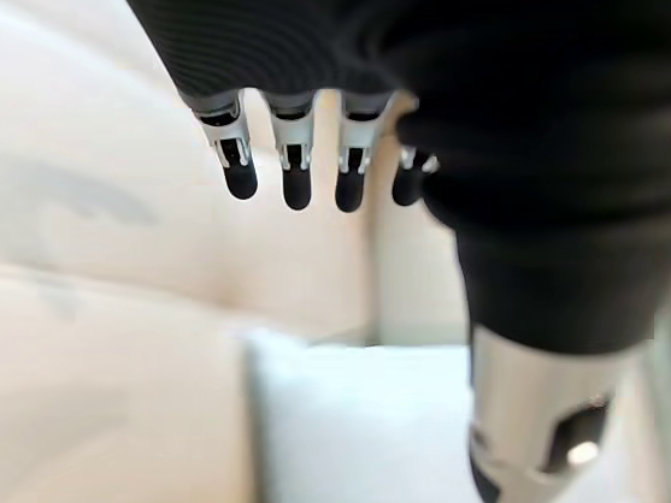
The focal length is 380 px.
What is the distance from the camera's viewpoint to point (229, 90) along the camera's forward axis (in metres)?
0.10

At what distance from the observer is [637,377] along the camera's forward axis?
1.483 feet

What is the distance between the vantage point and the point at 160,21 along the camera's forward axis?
2.79 inches

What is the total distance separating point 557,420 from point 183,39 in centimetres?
9.4

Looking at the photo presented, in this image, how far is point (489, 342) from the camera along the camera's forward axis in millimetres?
60

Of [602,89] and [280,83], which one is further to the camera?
[280,83]

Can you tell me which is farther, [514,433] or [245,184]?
[245,184]

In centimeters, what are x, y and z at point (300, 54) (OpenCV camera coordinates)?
(-0.6, -3.6, 7.2)

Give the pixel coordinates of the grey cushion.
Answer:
[358,437]

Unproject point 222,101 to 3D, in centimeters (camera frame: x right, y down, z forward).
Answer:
(-3.0, -4.0, 10.4)

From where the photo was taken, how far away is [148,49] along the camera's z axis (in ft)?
0.95

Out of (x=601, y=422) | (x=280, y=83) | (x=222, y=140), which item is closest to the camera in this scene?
(x=601, y=422)

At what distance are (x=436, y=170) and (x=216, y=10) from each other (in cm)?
4.5

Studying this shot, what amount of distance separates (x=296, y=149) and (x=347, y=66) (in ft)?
0.31

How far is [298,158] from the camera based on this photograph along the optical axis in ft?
0.57

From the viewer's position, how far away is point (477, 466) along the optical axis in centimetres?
7.4

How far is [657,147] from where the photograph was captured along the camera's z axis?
0.04 meters

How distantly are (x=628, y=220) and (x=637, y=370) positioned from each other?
55.9 centimetres
